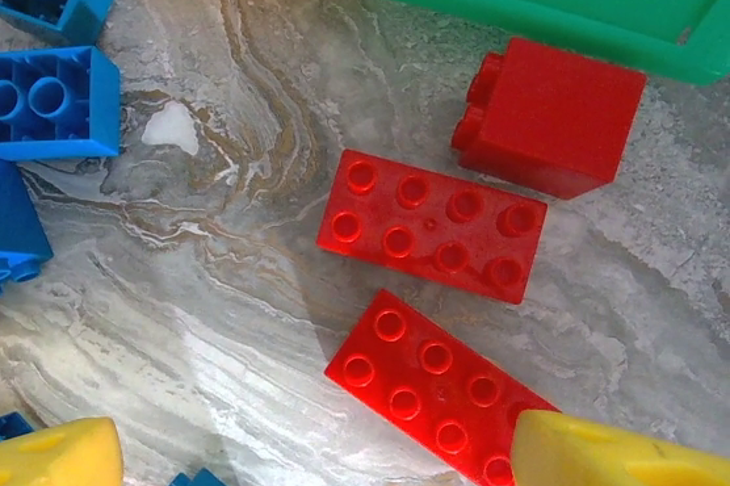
wrist frame vert delta from the gripper axis to the square red brick = Up 45 mm
axial distance tip to the square red brick = 74 mm
sideways offset of the square red brick from fingertips = Right 66 mm
